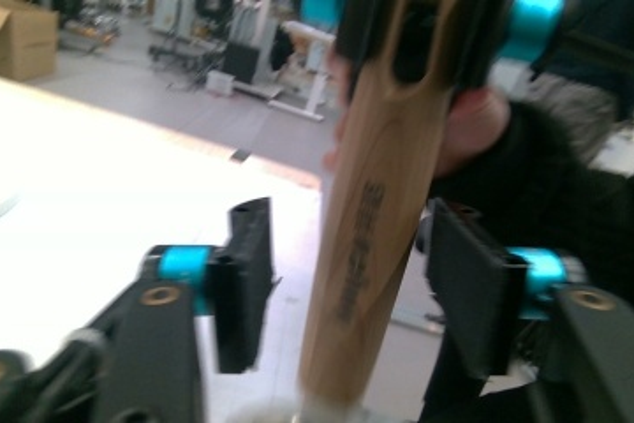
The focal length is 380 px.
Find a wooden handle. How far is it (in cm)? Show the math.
Position in the image: (397, 111)
Opposite edges: (334, 188), (421, 208)
Size in the image = √((421 - 334)² + (208 - 188)²) = 89 px
Physical size ≈ 2.4 cm
Distance = focal length × physical size / size in the image = 380 × 2.4 / 89 = 10.2 cm
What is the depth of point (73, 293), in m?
0.264
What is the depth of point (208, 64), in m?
3.498
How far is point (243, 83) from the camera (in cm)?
343.7
